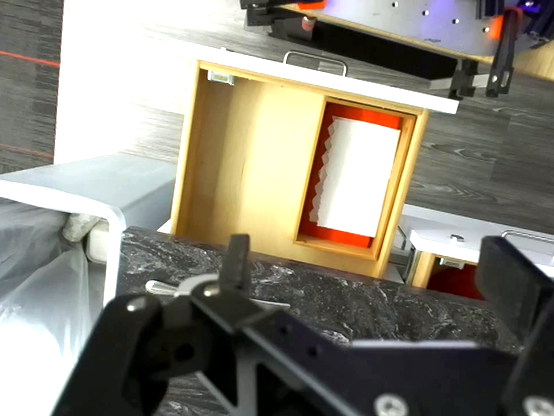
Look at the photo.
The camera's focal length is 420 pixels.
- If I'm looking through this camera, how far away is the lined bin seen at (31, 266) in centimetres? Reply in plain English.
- Somewhere near 110.1 centimeters.
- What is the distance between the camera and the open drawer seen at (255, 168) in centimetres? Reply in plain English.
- Depth: 78.1 centimeters.
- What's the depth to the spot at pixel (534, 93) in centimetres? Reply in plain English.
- The camera is 136.3 centimeters from the spot at pixel (534, 93).
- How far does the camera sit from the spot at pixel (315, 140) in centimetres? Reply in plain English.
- It's 69.5 centimeters away.
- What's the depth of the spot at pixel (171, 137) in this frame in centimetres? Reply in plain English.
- I'd estimate 150.0 centimeters.
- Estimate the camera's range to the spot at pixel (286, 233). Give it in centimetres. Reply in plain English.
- 80.5 centimeters.
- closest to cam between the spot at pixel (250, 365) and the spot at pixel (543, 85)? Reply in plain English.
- The spot at pixel (250, 365), by the look of it.
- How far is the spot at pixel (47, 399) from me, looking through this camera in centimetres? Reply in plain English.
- 113.2 centimeters.
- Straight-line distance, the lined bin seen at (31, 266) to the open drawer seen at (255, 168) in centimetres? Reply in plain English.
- Around 70.9 centimeters, point to point.
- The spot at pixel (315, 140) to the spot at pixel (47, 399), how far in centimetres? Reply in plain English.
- They're about 101.2 centimeters apart.
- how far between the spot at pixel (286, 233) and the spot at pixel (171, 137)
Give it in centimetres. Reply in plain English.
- 84.9 centimeters
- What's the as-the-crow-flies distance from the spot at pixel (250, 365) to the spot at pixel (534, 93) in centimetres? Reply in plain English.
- It's about 157.7 centimeters.
